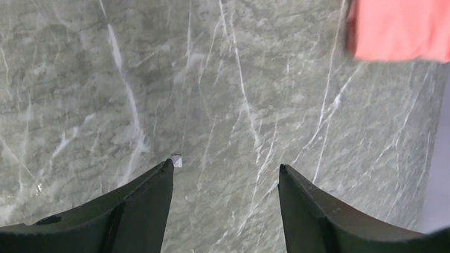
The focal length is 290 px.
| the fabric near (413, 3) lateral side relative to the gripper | Right. |
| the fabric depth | 37.2 centimetres. |
